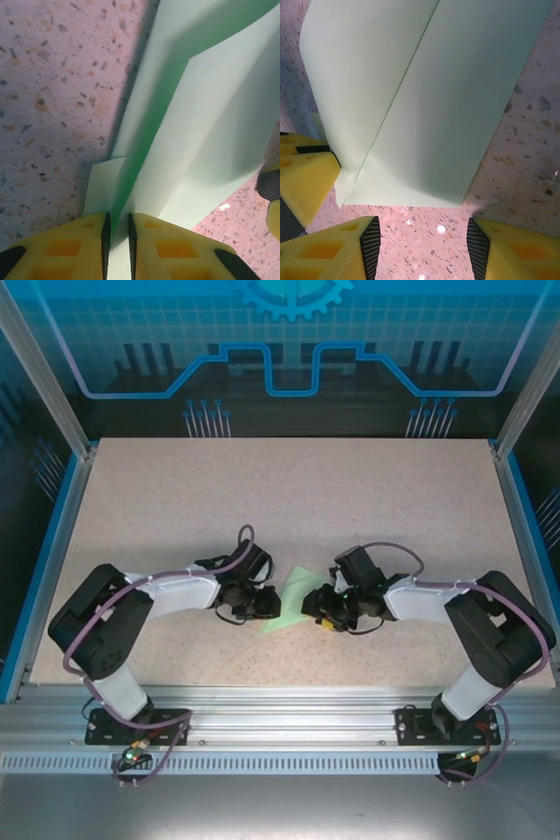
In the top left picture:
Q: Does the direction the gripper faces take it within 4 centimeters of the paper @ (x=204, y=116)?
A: No
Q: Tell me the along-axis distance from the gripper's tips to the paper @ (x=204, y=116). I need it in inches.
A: 1.0
